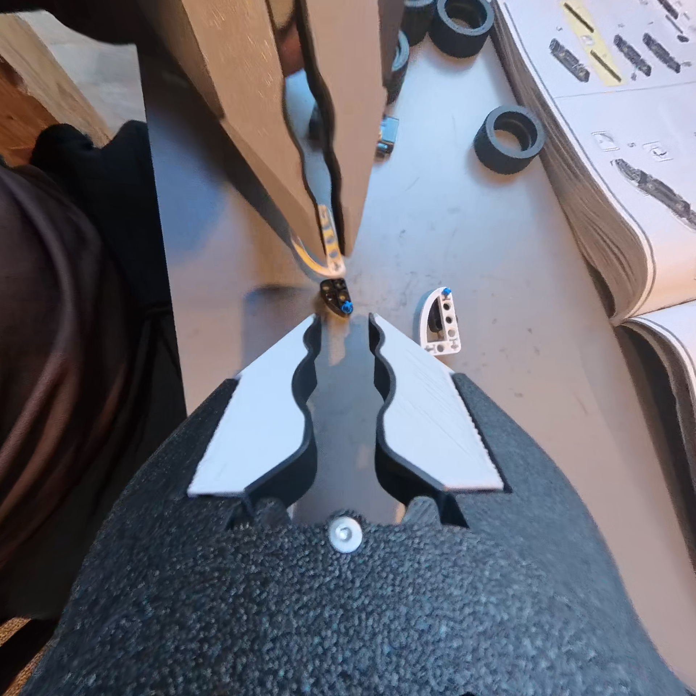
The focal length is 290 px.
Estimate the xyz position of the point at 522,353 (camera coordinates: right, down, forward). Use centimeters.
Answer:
(11.0, 0.3, 18.4)

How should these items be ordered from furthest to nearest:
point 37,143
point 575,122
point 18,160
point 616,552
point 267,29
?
1. point 18,160
2. point 37,143
3. point 575,122
4. point 616,552
5. point 267,29

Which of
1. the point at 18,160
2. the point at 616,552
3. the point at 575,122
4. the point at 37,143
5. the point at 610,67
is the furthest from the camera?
the point at 18,160

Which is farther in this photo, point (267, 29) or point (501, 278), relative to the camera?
point (501, 278)

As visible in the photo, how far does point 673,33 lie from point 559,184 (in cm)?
17.9

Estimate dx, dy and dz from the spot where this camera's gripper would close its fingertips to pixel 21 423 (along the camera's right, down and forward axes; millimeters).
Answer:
(-177, 55, 6)

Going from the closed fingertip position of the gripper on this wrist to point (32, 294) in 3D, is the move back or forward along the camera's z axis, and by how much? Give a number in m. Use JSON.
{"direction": "forward", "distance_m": 0.023}

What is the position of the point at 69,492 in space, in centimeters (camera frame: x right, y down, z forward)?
(-19.7, 10.2, 20.6)

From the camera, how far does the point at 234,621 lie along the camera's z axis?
42 mm

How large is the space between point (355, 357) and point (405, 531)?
0.408ft

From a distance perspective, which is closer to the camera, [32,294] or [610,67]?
[32,294]

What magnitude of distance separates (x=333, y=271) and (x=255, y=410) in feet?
0.28

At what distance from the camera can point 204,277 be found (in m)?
0.17

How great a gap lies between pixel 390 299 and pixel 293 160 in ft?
0.31

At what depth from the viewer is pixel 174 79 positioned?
19.0cm

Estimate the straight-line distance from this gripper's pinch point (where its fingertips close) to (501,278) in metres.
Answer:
0.11

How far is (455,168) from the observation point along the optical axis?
201 millimetres

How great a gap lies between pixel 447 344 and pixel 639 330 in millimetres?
121

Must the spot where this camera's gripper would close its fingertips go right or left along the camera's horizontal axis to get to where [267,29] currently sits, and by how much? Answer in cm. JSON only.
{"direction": "left", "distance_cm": 2.6}

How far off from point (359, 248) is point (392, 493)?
5.86 inches

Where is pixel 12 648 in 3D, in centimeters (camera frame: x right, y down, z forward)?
(-31.4, 28.1, 27.3)

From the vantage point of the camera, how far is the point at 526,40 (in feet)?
0.68

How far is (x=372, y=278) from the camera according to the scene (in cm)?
18.3

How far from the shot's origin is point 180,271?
17.1 cm

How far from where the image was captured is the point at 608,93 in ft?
0.67

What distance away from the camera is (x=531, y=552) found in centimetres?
5.3
